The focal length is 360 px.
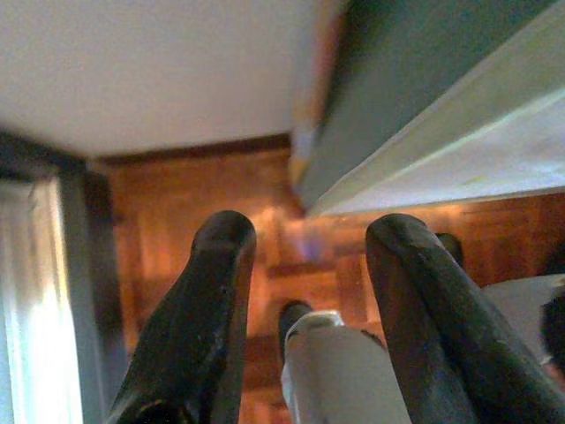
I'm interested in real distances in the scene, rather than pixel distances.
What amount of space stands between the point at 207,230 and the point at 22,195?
55.6 centimetres

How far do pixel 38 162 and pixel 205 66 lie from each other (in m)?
0.328

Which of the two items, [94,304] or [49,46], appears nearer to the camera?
[49,46]

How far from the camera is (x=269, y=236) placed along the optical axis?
656mm

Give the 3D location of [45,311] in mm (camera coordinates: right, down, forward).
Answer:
(-344, 140, 513)

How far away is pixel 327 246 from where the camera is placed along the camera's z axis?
65.4cm

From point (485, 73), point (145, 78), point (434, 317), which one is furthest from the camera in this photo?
point (145, 78)

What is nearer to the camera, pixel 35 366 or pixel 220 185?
pixel 35 366

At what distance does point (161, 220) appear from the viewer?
2.154ft

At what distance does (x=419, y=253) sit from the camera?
79 mm

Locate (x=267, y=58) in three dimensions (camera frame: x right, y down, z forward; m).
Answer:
(-0.015, -0.135, 0.309)

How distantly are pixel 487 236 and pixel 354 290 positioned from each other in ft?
0.862

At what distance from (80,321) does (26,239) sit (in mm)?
141

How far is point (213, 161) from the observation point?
2.132ft

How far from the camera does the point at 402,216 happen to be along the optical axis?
102 mm

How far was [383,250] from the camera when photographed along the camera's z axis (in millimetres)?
92

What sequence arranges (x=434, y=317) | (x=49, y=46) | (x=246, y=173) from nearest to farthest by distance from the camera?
(x=434, y=317) < (x=49, y=46) < (x=246, y=173)

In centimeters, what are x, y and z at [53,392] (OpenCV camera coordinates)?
(-32.8, 25.3, 50.7)

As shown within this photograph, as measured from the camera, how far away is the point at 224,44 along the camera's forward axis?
28.2 cm

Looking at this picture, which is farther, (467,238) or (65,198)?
(467,238)

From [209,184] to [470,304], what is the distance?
24.27 inches

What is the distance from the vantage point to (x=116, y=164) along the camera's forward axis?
0.642 metres

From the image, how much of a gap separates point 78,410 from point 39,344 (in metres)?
0.111
